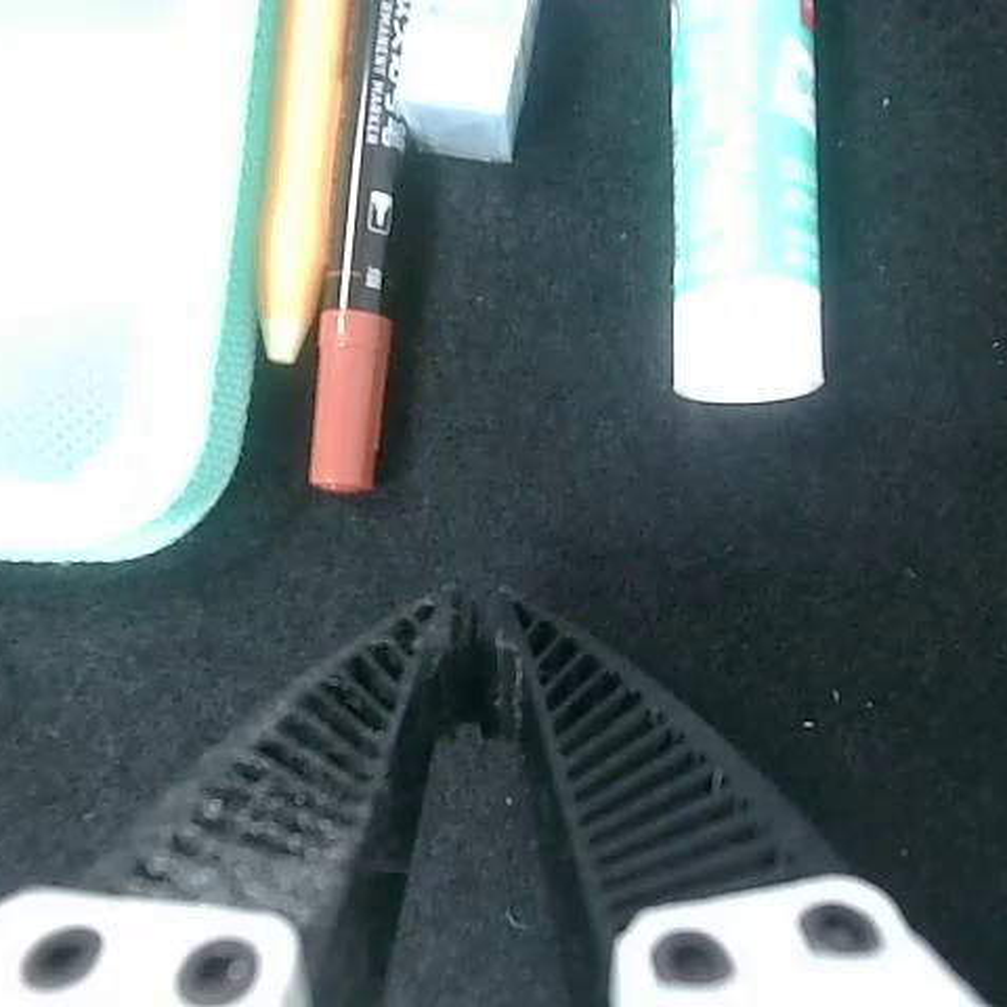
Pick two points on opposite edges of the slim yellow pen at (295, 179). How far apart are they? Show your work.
Physical span ≈ 1.1 cm
Opposite edges: (266, 177), (337, 184)
Span in the image = √((337 - 266)² + (184 - 177)²) = 71 px
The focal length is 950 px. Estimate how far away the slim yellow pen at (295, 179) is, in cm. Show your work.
Distance = focal length × physical span / span in the image = 950 × 1.1 / 71 = 14.7 cm
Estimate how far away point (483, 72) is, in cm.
14.2
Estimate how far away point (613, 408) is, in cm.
15.3
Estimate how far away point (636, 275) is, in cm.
15.3
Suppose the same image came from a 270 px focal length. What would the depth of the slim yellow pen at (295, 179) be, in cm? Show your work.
Distance = focal length × physical span / span in the image = 270 × 1.1 / 71 = 4.2 cm
